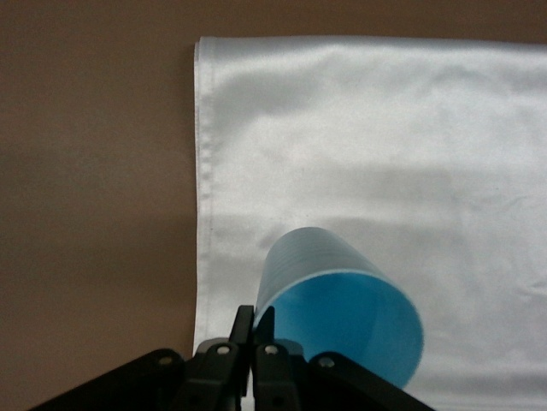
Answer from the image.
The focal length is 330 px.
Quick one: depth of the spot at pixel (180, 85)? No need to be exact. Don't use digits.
Two hundred seventy-four millimetres
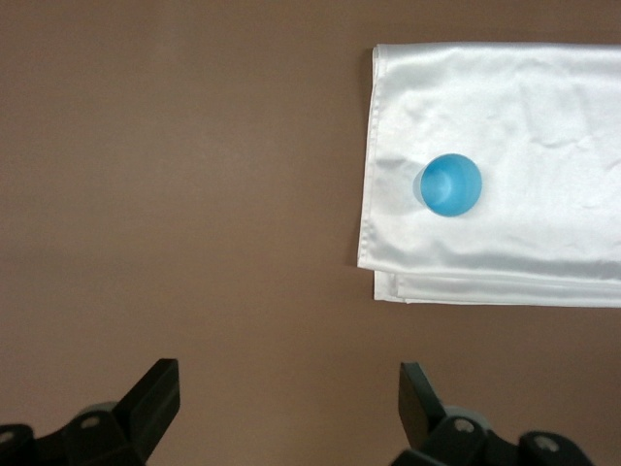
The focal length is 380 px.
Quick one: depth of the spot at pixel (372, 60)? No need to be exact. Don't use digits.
Five hundred twenty millimetres
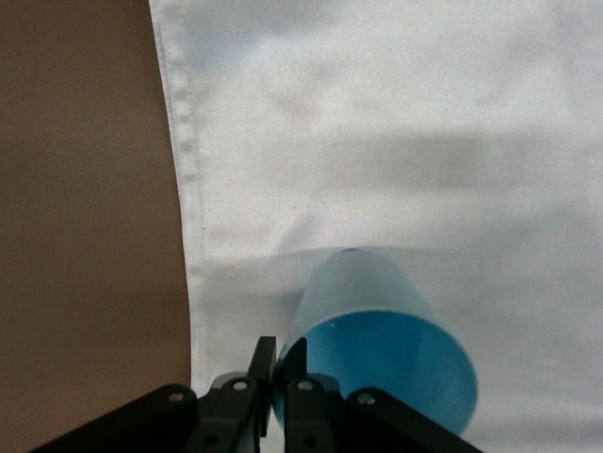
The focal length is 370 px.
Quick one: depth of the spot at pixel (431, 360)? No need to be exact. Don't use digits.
One hundred seventy-two millimetres
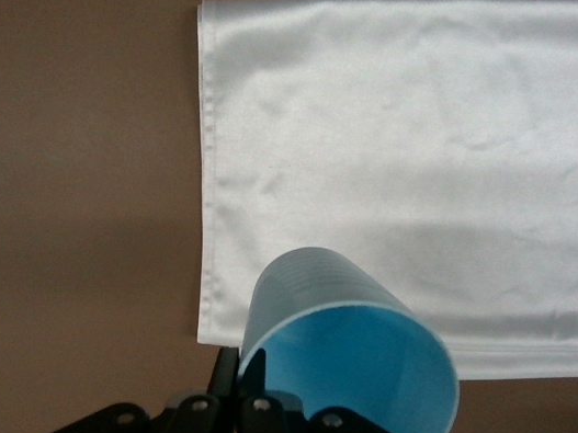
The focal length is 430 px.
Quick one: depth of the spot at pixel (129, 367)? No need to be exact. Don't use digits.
Four hundred nine millimetres
